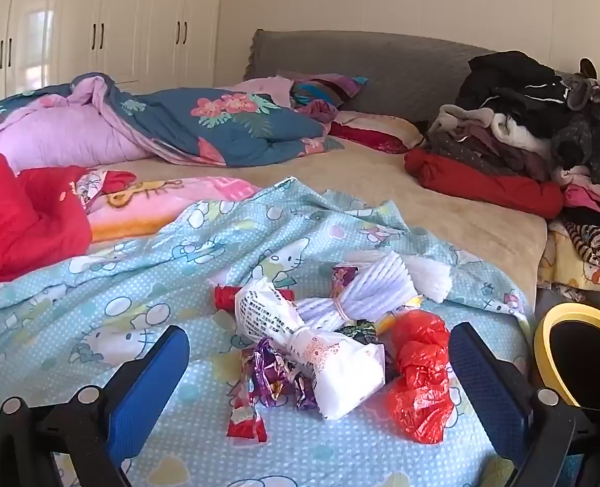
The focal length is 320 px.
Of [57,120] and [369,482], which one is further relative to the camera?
[57,120]

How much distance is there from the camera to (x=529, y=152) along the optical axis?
0.842 meters

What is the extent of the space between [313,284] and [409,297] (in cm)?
14.9

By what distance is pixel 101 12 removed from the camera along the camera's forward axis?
5.295 feet

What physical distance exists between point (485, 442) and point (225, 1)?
11.159 ft

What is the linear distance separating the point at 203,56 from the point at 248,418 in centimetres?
317.4

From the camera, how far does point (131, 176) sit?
21.84 inches

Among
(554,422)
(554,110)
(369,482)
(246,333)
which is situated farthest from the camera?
(554,110)

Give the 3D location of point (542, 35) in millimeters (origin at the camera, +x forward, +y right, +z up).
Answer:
(1024, 1283, 1131)

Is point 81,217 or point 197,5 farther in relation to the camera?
point 197,5

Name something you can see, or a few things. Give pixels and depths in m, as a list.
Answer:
- white wrapper (314, 354): 0.243 m
- purple candy wrapper (273, 375): 0.263 m
- small red packet (245, 423): 0.226 m

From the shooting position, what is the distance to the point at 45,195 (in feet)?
1.480

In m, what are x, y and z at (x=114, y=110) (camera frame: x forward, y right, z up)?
(0.893, -0.654, 0.463)

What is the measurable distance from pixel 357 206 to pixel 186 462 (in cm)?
59.6

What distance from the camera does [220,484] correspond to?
0.601 ft

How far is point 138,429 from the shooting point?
0.068 m

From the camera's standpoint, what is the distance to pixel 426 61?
137.2 centimetres

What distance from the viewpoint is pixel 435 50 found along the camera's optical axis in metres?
1.342
